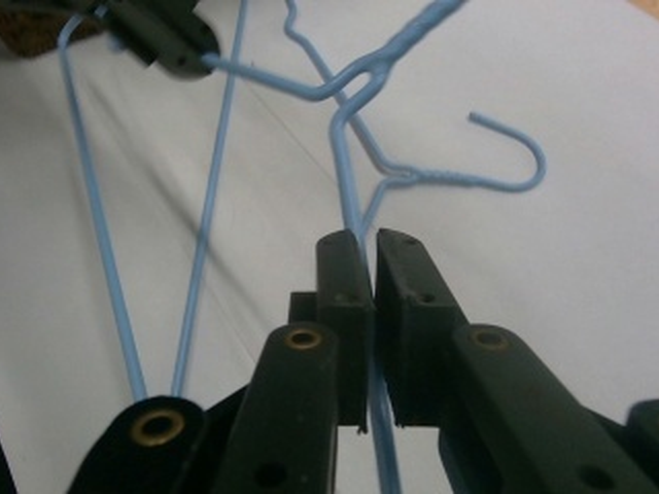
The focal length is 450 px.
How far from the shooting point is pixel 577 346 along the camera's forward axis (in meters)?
0.218

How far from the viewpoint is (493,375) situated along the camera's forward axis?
0.062m

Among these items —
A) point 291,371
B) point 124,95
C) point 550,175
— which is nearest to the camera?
point 291,371

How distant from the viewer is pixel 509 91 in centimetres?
30.4

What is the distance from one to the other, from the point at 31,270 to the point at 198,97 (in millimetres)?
144

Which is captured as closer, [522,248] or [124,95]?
[522,248]

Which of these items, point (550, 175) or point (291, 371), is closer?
point (291, 371)

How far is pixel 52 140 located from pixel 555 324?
0.304 meters

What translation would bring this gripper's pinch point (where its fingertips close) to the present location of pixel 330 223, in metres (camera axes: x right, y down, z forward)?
(-0.007, -0.019, 0.137)

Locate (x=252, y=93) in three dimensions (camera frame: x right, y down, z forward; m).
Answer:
(-0.051, -0.102, 0.295)

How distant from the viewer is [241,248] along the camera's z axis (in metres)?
0.239

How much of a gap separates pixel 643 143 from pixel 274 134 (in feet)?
0.767

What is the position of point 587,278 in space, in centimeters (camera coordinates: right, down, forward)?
(13.6, 1.7, 23.6)

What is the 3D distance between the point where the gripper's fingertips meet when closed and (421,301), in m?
0.037

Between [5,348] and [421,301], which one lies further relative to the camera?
[5,348]

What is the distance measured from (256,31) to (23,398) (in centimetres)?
27.2

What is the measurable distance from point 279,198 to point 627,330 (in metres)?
0.193

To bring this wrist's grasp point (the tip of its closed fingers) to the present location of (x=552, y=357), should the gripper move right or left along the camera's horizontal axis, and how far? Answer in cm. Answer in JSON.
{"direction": "right", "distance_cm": 9.9}

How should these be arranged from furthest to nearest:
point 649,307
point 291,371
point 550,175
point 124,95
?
point 124,95, point 550,175, point 649,307, point 291,371

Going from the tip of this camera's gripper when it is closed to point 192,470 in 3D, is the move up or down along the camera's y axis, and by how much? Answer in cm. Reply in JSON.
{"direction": "down", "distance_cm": 2.0}

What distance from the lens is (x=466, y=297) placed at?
9.04 inches

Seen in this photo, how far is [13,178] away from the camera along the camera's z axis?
25.6 cm

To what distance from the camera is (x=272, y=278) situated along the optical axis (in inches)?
9.12

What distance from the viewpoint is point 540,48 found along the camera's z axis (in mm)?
326

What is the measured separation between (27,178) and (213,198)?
0.111m

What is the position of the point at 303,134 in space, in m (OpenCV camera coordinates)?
(-0.016, -0.070, 0.279)

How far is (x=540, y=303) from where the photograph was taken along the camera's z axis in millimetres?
229
